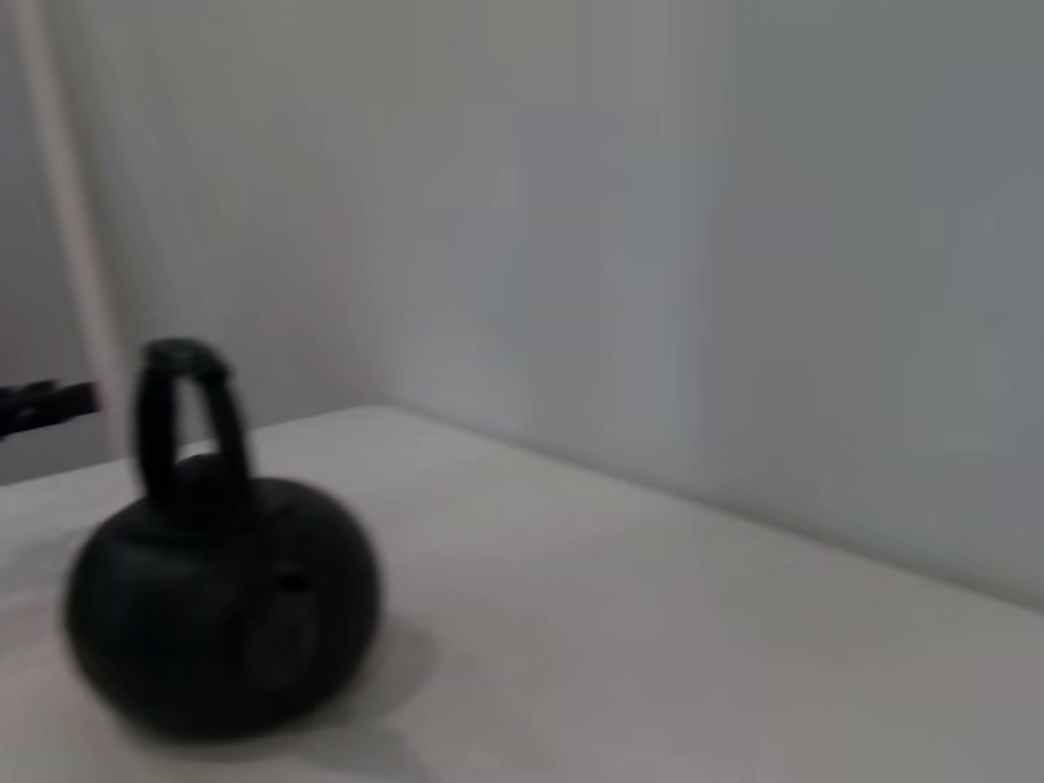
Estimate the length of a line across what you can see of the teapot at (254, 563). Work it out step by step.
True size ≈ 12.1 cm
Edge pixels: (111, 516), (379, 604)
Size in pixels = √((379 - 111)² + (604 - 516)²) = 282 px
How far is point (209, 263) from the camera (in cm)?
115.7
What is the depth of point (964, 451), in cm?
49.6
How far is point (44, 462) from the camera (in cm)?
135.9
